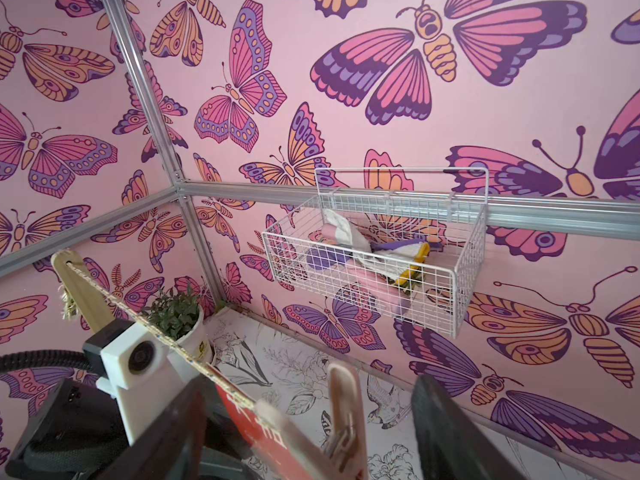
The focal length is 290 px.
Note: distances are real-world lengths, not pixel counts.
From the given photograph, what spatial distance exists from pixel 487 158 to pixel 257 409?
39.5 centimetres

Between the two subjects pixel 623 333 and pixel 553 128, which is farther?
pixel 623 333

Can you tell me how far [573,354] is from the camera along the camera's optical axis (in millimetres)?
442

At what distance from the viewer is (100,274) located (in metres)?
0.715

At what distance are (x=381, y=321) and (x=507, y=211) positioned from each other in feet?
1.112

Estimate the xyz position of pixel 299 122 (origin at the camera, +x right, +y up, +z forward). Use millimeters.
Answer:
(-40, 205, 527)

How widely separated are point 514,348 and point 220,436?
1.533 ft

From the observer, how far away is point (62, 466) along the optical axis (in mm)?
230

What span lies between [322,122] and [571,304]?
0.445 metres

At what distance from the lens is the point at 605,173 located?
0.332 metres

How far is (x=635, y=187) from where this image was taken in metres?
0.324

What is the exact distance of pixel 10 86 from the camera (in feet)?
1.778

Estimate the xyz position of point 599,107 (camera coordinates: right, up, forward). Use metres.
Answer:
(0.293, 0.131, 0.311)

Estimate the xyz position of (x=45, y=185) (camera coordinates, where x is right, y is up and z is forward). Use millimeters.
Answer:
(-603, 113, 604)

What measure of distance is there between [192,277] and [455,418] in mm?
964

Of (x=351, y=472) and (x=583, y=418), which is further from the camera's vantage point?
(x=583, y=418)

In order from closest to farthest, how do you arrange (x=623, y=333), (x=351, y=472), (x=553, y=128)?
(x=351, y=472) → (x=553, y=128) → (x=623, y=333)

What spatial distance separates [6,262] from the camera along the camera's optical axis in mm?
558

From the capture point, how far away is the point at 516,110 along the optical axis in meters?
0.350

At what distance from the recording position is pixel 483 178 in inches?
15.83

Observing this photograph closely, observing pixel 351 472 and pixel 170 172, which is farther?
pixel 170 172

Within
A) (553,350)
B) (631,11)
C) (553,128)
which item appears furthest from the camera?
(553,350)

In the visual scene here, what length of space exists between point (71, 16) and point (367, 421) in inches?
40.18
